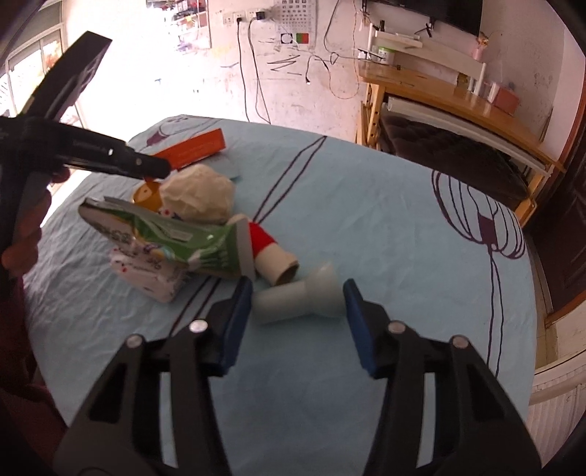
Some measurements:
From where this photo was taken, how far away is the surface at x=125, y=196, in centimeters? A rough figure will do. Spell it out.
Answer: twenty centimetres
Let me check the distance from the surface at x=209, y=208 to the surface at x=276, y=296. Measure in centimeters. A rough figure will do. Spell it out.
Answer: seven centimetres
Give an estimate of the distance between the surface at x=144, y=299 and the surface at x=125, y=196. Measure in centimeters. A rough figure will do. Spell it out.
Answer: fourteen centimetres
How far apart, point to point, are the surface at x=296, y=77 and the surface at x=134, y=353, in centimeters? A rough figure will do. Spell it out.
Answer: one hundred fifty-two centimetres
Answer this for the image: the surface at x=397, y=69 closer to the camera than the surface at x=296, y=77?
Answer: yep
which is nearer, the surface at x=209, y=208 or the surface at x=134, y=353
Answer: the surface at x=134, y=353
